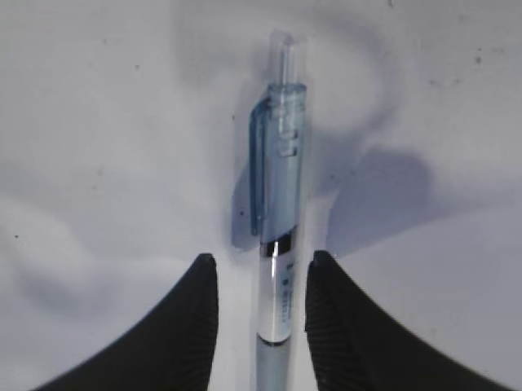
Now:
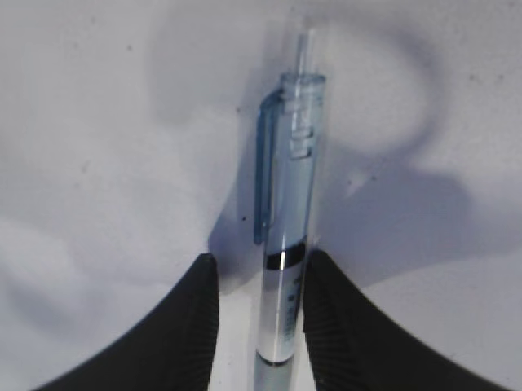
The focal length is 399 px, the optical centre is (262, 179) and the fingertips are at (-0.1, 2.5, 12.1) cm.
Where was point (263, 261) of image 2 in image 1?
[260, 249]
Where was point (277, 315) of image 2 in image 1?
[274, 298]
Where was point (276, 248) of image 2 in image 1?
[270, 236]
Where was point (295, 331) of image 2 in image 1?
[292, 315]
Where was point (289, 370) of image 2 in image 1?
[287, 349]
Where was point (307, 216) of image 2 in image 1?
[296, 207]
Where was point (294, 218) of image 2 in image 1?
[284, 208]
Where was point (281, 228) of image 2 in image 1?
[274, 218]
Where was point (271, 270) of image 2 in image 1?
[266, 258]
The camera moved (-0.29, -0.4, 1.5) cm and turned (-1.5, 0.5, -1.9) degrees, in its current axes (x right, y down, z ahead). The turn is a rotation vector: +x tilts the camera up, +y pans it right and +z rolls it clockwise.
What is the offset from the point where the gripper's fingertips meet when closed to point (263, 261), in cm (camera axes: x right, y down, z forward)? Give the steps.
Match in image 1: (260, 249)
Lens distortion: small
With the camera's turn undone = (260, 249) rotated by (1.5, -0.5, 1.9) degrees = (254, 238)
Parallax in y = 238 - 261 = -23 px
Pixels from centre = 238 - 179 = 59 px
Depth = (focal length * move down - pixels from centre * move ahead) / parallax = (399 * (-0.4) - 59 * 1.5) / (-23) = (-159.6 - 88.5) / (-23) = -248.1 / (-23) = 10.8 cm
Right of the camera = (x - centre x) * depth / focal length = (263 - 262) * 10.8 / 399 = 0.0 cm
Down from the camera = (y - centre y) * depth / focal length = (261 - 179) * 10.8 / 399 = 2.2 cm
From the fingertips = (right, down, depth) - fingertips = (0.0, 2.2, 10.8) - (-0.1, 2.5, 12.1) = (0.1, -0.3, -1.3) cm
Between the fingers? yes
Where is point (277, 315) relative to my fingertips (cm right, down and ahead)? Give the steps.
Match in image 1: (274, 298)
Lens distortion: small
With the camera's turn undone = (274, 298) rotated by (1.5, -0.5, 1.9) degrees = (267, 287)
Parallax in y = 287 - 315 = -28 px
Pixels from centre = 287 - 179 = 108 px
Depth = (focal length * move down - pixels from centre * move ahead) / parallax = (399 * (-0.4) - 108 * 1.5) / (-28) = (-159.6 - 162) / (-28) = -321.6 / (-28) = 11.5 cm
Right of the camera = (x - centre x) * depth / focal length = (277 - 262) * 11.5 / 399 = 0.4 cm
Down from the camera = (y - centre y) * depth / focal length = (315 - 179) * 11.5 / 399 = 3.9 cm
From the fingertips = (right, down, depth) - fingertips = (0.4, 3.9, 11.5) - (-0.1, 2.5, 12.1) = (0.5, 1.4, -0.6) cm
Between the fingers? yes
